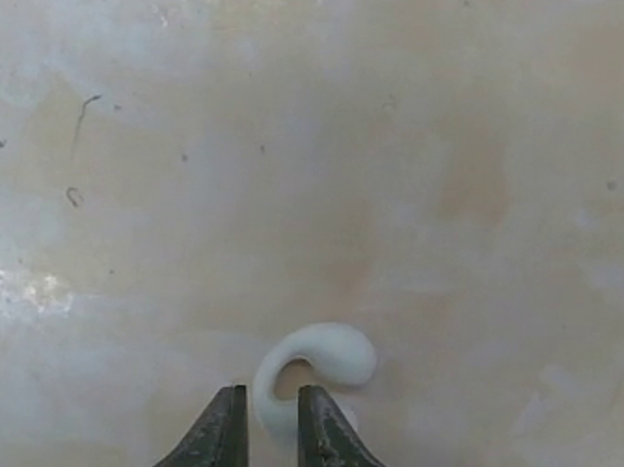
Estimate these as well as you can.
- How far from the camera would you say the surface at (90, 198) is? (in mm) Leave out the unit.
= 152
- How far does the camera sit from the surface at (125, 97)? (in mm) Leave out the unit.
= 150
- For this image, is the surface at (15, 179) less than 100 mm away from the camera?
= no
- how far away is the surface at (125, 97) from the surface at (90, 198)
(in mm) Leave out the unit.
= 20
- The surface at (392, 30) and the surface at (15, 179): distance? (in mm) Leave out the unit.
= 75
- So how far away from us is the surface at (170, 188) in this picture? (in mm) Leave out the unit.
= 154
